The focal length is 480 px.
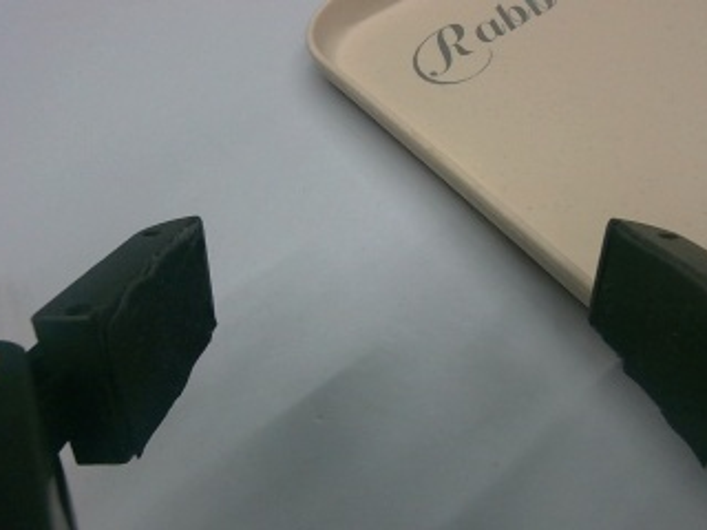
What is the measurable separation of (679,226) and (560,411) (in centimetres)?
6.1

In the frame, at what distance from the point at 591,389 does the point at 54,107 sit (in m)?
0.229

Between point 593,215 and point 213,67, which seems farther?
point 213,67

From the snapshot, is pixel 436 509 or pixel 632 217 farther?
pixel 632 217

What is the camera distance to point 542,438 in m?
0.104

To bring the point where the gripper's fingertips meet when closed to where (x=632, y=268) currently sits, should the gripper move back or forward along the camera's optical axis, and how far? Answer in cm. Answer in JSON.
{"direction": "back", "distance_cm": 3.0}

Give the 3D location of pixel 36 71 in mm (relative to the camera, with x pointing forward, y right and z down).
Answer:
(226, -147, -90)

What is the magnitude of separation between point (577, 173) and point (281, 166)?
0.310 feet

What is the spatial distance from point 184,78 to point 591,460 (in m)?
0.199

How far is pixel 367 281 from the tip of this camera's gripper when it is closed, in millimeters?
24

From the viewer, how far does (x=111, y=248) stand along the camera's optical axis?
0.156m

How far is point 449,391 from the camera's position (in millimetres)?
113

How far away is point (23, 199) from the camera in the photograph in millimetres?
177

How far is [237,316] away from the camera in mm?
135

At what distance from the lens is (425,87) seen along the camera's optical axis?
171mm

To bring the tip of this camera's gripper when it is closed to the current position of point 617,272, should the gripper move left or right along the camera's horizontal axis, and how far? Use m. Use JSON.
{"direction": "right", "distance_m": 0.034}

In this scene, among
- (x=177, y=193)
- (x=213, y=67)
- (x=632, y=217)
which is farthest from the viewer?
(x=213, y=67)

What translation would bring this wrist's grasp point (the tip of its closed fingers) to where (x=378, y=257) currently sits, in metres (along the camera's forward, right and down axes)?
(0.026, -0.007, -0.009)

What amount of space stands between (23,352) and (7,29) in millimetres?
266

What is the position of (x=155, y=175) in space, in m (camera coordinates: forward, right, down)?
(0.172, -0.070, -0.032)

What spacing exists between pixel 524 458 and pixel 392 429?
30mm

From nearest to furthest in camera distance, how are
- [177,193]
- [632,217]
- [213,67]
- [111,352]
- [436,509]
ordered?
1. [111,352]
2. [436,509]
3. [632,217]
4. [177,193]
5. [213,67]

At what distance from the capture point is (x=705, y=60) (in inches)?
6.06

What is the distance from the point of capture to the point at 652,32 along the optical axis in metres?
0.166

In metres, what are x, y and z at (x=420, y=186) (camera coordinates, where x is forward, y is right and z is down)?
(0.149, 0.021, -0.025)

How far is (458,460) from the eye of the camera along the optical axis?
10.5 cm

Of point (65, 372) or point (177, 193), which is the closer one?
point (65, 372)
